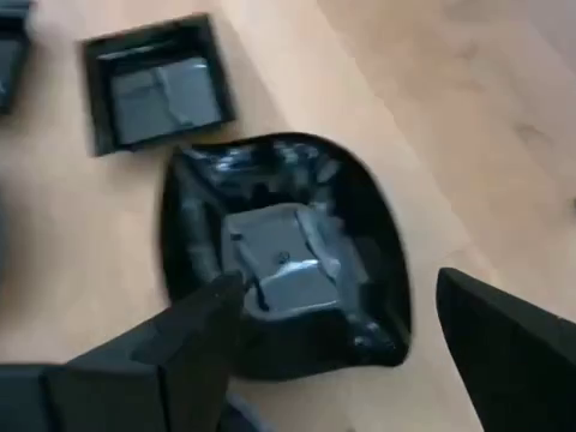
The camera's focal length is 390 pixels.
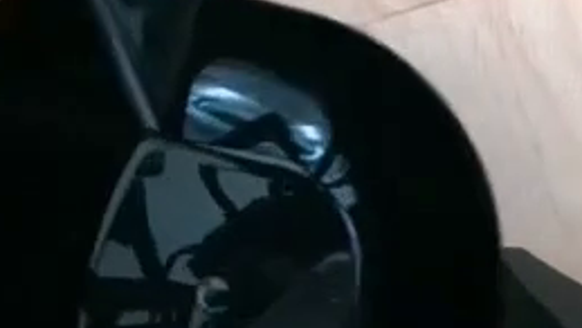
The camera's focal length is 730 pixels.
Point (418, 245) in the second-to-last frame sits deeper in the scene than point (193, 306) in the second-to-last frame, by 8 centimetres.
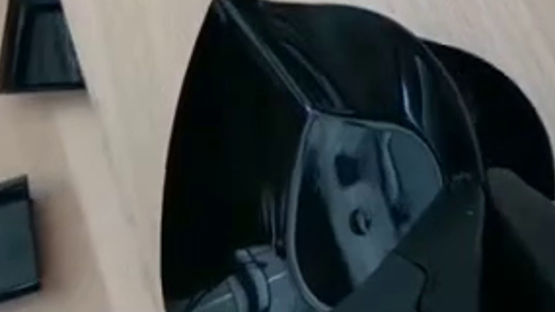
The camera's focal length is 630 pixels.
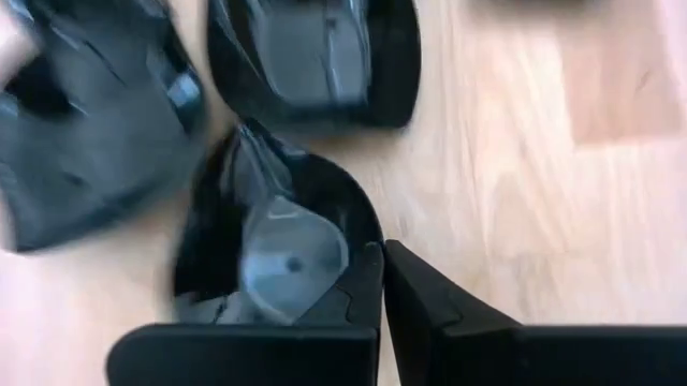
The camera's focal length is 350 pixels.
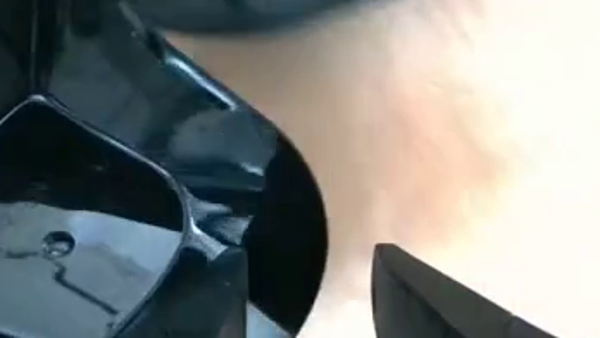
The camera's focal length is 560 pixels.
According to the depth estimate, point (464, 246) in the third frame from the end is 8 centimetres from the camera.
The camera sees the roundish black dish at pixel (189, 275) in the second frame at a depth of 12 centimetres.
